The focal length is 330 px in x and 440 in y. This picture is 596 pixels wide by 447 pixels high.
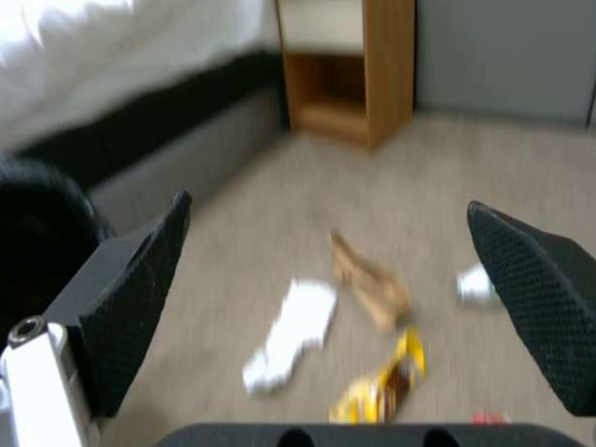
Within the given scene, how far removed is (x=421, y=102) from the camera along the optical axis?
1.312 metres

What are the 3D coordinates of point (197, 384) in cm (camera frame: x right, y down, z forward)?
(-18.2, 22.0, 59.8)

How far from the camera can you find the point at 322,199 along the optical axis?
0.961m

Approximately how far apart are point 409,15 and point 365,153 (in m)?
0.403

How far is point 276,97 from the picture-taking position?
4.382 feet

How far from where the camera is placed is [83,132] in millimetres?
784

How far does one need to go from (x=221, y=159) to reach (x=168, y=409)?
26.86 inches

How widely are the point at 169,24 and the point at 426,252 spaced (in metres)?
0.795

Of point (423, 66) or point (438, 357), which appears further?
point (423, 66)

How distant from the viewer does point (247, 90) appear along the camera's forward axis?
3.882 ft

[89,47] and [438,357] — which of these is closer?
[438,357]

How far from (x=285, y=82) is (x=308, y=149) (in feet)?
0.822

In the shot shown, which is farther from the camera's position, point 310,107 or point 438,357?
point 310,107

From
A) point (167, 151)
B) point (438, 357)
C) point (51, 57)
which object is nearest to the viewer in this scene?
point (438, 357)

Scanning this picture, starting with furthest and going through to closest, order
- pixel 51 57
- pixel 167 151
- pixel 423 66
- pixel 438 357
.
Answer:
1. pixel 423 66
2. pixel 167 151
3. pixel 51 57
4. pixel 438 357

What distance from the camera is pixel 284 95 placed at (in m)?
1.370

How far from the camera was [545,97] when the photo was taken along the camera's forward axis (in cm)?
104.0

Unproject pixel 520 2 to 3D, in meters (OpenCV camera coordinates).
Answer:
(0.700, -0.522, 0.987)

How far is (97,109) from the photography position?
79.2cm

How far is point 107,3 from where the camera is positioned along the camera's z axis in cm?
73.9

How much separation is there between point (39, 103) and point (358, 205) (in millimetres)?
759

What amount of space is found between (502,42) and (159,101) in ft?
3.606

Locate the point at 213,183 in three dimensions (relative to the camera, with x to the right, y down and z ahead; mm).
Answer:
(-282, -101, 1105)
